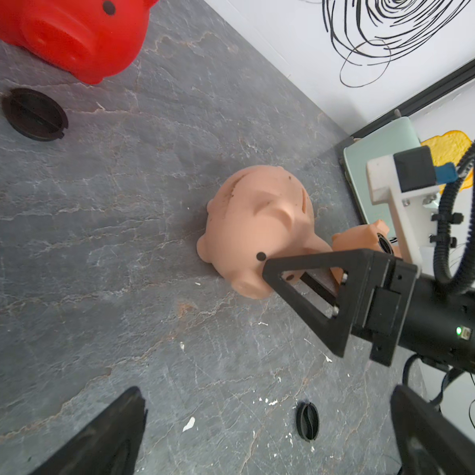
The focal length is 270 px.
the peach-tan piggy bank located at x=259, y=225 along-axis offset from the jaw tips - 5 inches
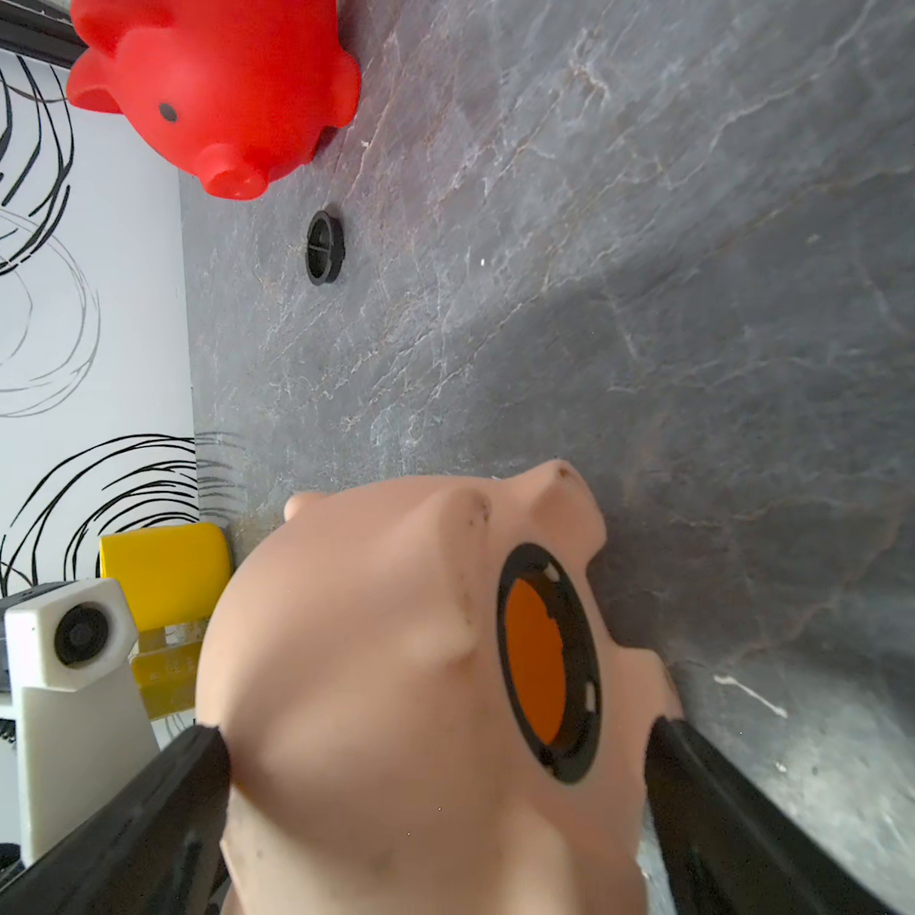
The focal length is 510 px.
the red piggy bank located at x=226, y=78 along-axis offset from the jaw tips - 7 inches
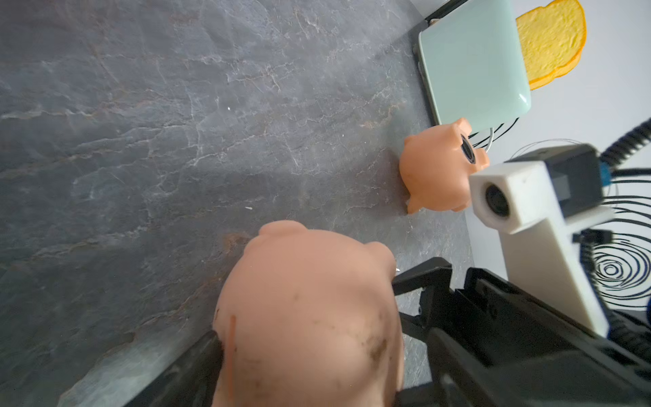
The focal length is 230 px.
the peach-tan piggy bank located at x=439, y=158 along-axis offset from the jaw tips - 9 inches
